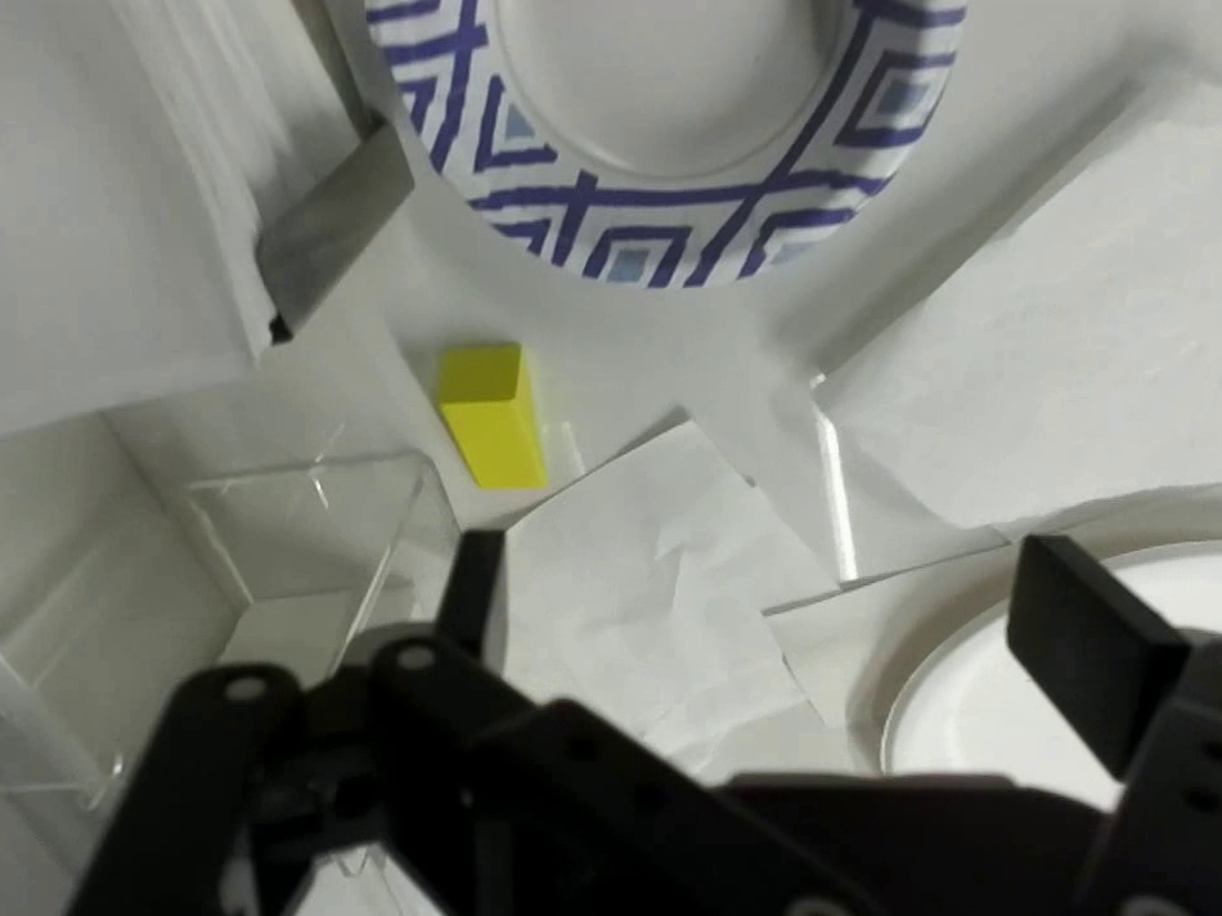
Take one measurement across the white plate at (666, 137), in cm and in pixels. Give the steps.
Actual size ≈ 13.6 cm
Opposite edges: (425, 144), (913, 144)
Apparent size = 913 − 425 = 488 px
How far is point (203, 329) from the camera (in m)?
0.213
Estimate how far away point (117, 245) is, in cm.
20.5
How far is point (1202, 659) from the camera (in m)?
0.116
